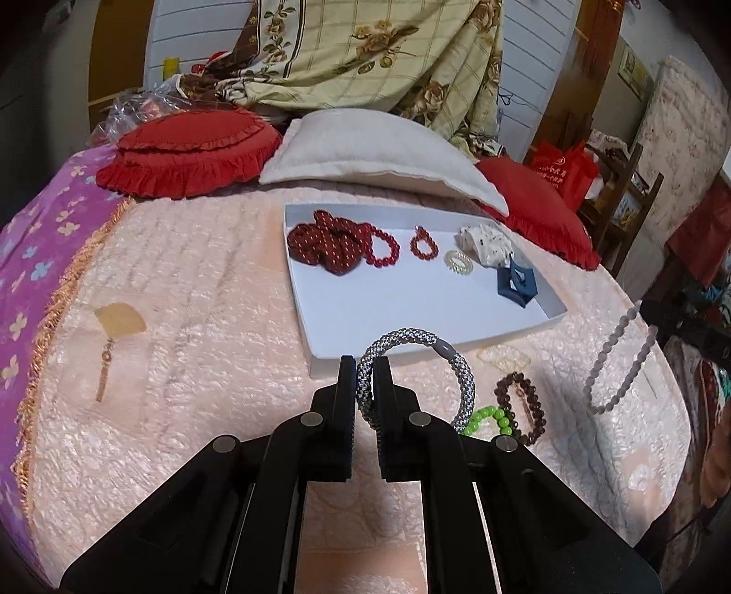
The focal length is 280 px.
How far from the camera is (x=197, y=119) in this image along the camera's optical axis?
1.165ft

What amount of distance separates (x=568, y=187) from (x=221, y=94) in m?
1.339

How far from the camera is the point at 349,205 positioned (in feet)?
1.120

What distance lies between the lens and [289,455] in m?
0.060

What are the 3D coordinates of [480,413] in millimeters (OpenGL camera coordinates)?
(102, -97, -211)

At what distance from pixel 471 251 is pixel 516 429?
26.3 centimetres

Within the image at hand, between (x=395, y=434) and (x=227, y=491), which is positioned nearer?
(x=227, y=491)

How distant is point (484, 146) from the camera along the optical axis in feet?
3.038

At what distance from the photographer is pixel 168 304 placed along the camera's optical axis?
21.7 centimetres

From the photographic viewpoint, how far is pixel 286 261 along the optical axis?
0.288m

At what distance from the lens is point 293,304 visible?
25.2 centimetres

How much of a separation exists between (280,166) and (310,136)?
0.075 meters

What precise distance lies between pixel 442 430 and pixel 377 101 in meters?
0.865

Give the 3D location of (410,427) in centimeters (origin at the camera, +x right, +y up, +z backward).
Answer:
(1.4, -3.6, -7.3)

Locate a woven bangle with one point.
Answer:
(424,365)

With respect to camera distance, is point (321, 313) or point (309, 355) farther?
point (321, 313)

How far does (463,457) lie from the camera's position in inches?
2.31

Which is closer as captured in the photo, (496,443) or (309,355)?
(496,443)
